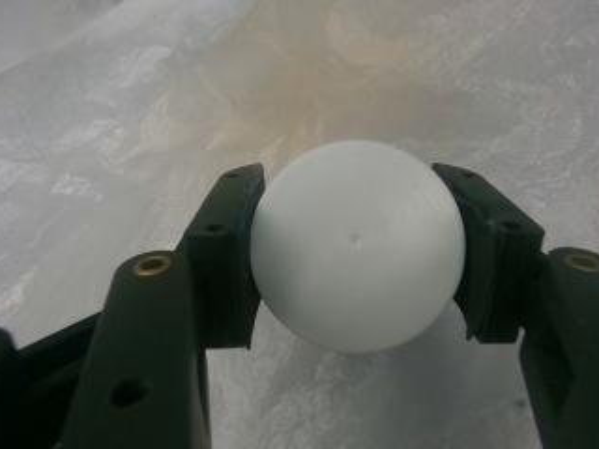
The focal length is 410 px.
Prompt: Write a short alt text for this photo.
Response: A smooth white ball is held between two dark gripper fingers above a crinkled plastic sheet.

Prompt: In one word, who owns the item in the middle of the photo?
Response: Unknown

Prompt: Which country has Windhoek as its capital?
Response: Namibia

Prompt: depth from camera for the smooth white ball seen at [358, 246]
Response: 0.087 meters

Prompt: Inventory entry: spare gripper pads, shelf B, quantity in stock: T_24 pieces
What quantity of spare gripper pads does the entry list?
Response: The entry lists T_24 pieces.

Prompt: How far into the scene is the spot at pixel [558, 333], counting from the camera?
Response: 0.061 meters

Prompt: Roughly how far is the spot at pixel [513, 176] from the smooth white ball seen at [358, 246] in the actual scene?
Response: 0.079 meters

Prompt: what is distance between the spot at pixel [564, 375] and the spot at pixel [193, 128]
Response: 0.176 meters

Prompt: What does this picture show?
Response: The picture shows a dark two-fingered gripper holding a white ball, with crinkled, see-through plastic behind it.

